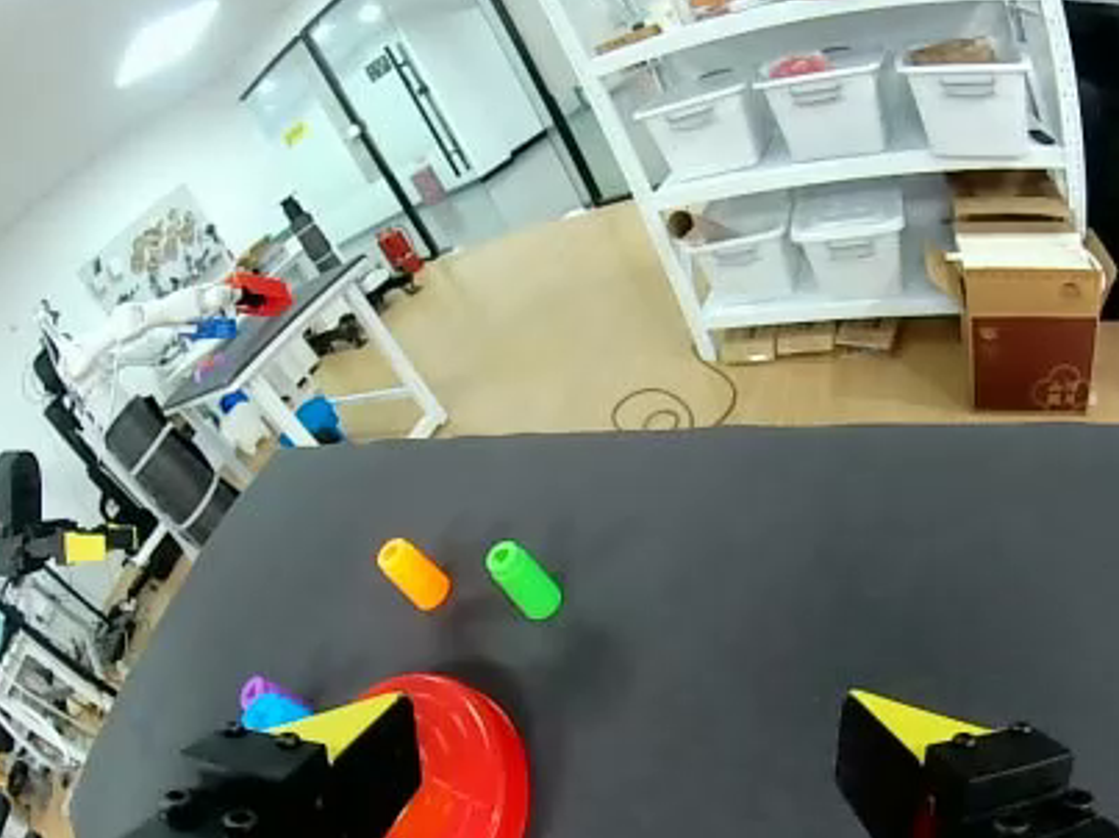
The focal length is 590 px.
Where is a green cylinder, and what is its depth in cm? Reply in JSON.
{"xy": [509, 564], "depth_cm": 35.8}
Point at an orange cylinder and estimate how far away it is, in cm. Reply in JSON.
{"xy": [406, 564], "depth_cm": 40.6}
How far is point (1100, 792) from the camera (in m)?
0.184
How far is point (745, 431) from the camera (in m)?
0.435
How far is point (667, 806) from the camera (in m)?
0.269
